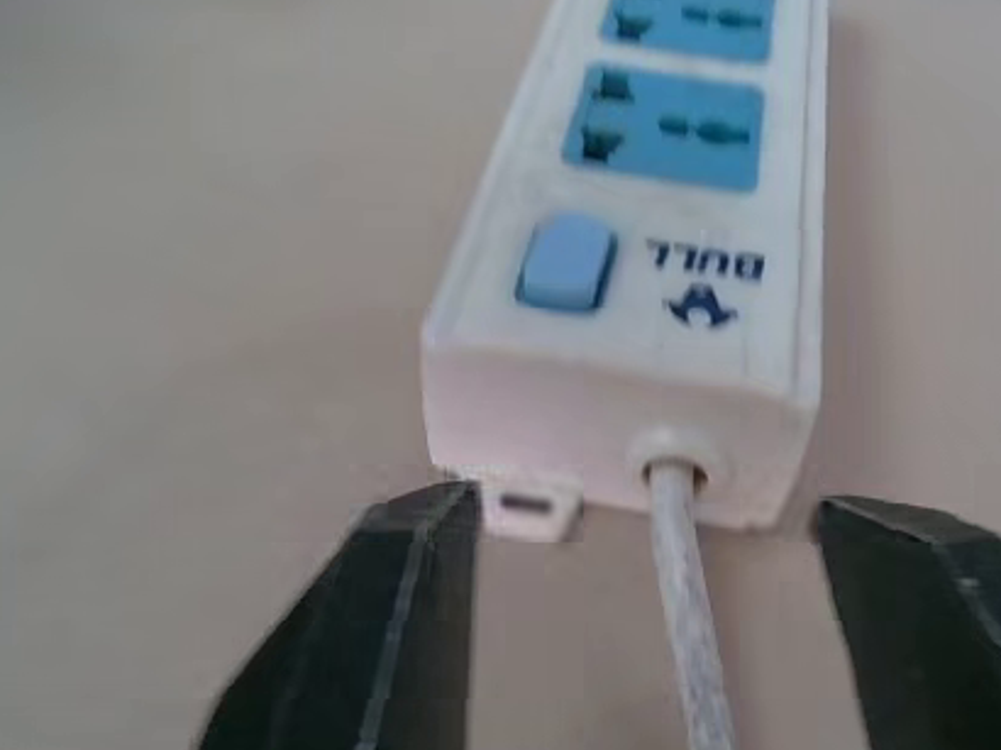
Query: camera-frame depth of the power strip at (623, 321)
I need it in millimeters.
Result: 152 mm.
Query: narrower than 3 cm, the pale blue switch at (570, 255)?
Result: Yes.
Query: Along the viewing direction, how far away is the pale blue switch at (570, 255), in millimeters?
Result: 155 mm.
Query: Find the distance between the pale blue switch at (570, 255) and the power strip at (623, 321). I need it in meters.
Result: 0.014 m.
